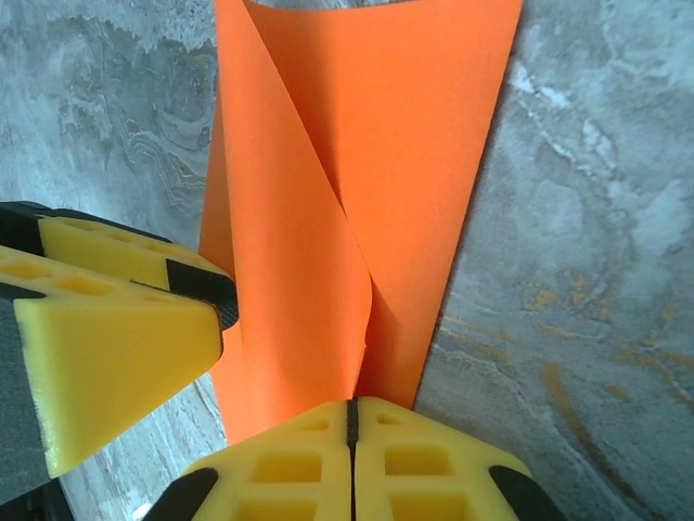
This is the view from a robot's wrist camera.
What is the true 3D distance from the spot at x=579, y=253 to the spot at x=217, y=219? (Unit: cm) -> 10.7 centimetres
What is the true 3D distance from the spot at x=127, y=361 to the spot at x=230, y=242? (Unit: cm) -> 5.3 centimetres
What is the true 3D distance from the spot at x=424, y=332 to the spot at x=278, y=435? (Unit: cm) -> 3.3 centimetres
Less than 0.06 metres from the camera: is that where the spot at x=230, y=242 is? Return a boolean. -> false
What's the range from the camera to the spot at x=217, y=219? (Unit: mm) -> 137 millimetres
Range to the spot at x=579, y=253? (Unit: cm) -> 6.4 centimetres
